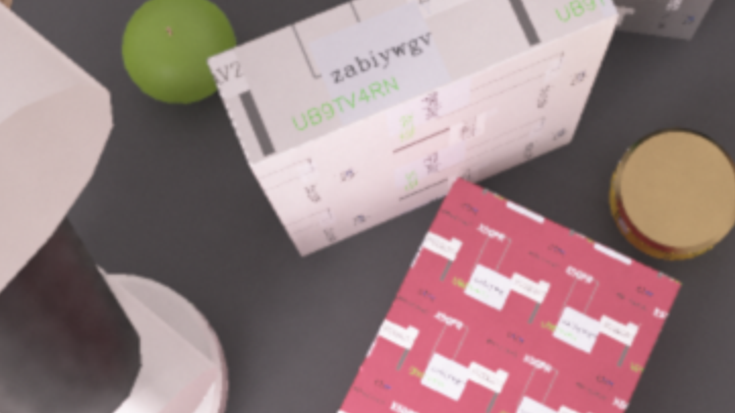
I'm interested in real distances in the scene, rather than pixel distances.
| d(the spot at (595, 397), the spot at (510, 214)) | 13 centimeters |
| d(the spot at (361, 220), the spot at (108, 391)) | 25 centimeters |
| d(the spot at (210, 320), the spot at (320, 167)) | 25 centimeters |
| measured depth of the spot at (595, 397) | 94 centimeters |
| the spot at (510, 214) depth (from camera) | 96 centimeters |
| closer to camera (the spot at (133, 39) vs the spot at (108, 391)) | the spot at (108, 391) |
